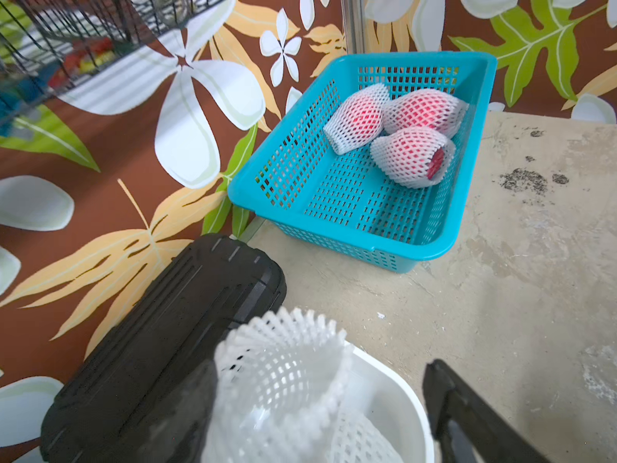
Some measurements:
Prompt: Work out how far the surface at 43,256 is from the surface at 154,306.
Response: 0.104 meters.

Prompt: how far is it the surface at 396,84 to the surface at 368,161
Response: 0.137 meters.

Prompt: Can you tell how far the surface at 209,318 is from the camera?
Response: 0.275 meters.

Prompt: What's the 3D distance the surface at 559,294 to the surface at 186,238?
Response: 0.454 meters.

